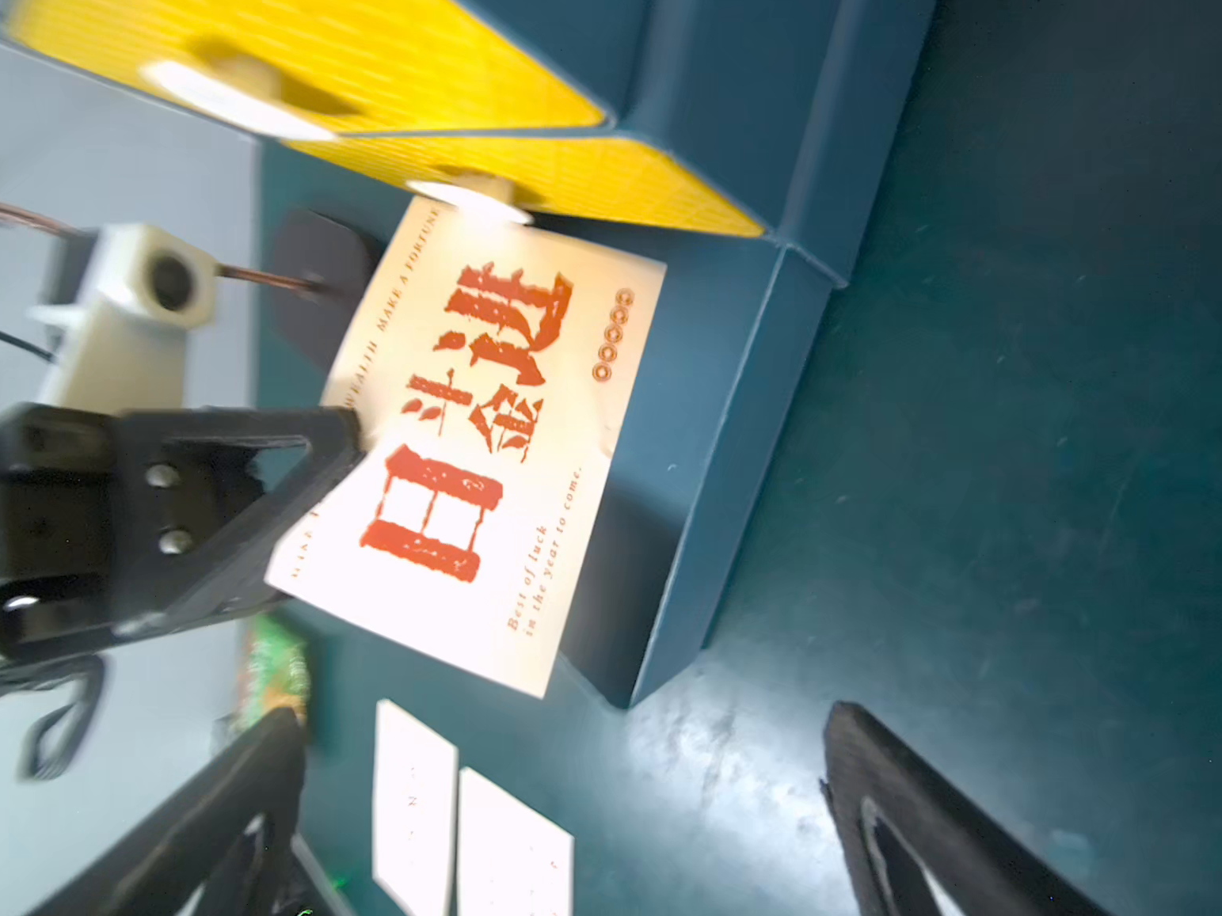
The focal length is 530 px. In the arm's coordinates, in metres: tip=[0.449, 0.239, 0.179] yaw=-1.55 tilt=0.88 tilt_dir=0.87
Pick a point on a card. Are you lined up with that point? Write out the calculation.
Card: at (490, 352)
Going straight down, the gripper lands at: (829, 595)
Error right in the image ≈ -0.065 m
Error up in the image ≈ 0.082 m
Image right, in the arm's axes = (cos(yaw), sin(yaw)) = (cos(-1.55), sin(-1.55)) = (0.021, -1.000)
Image up, in the arm's axes = (-sin(yaw), cos(yaw)) = (1.000, 0.021)
Move = error right × image right + error up × image up = -0.065 × (0.021, -1.000) + 0.082 × (1.000, 0.021) = (0.081, 0.067) m
Goal = tip + move = (0.449, 0.239) + (0.081, 0.067) = (0.530, 0.306) m
Length of the move = √(0.081² + 0.067²) = 0.105 m
Lined up (within 0.02 m)? 0.105 ≥ 0.02, so no
